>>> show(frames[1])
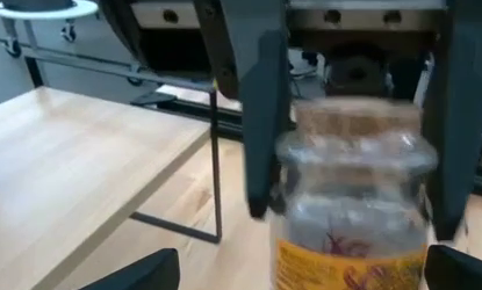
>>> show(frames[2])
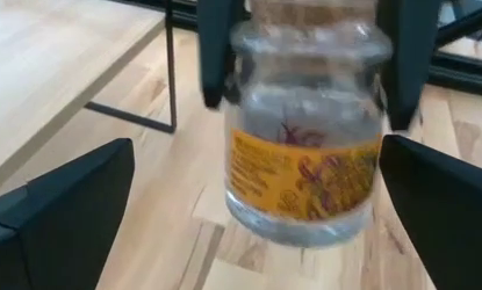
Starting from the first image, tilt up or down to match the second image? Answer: Down
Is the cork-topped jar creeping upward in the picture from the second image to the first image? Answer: No
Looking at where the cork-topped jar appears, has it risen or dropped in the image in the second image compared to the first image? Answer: Risen
